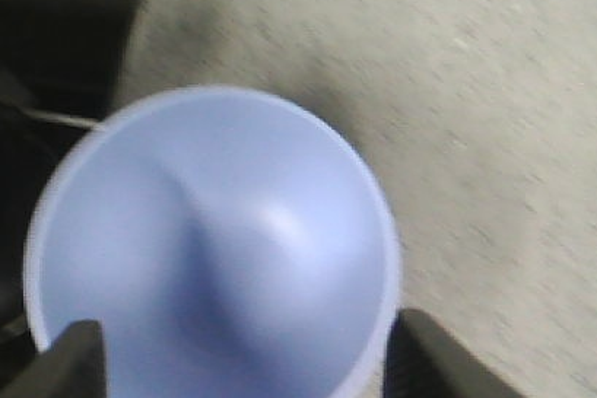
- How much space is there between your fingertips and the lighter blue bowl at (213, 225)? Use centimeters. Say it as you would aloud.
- Twenty-four centimetres.
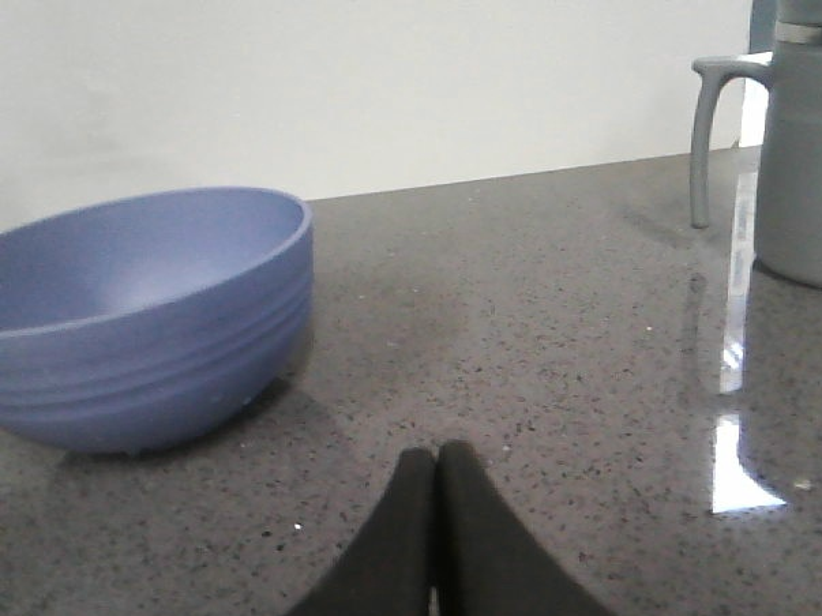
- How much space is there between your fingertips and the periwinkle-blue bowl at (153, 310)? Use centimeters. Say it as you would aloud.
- Thirteen centimetres.
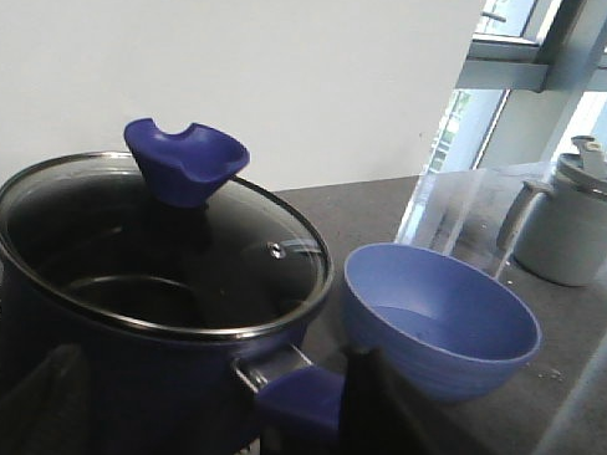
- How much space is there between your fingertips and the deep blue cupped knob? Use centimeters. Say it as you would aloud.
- Seventeen centimetres.
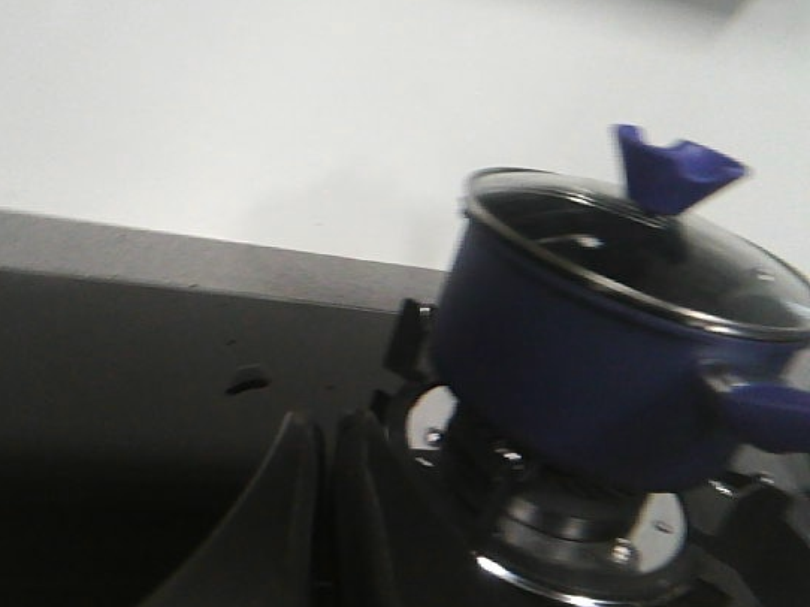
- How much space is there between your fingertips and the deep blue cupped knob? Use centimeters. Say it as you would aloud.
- Twenty-five centimetres.
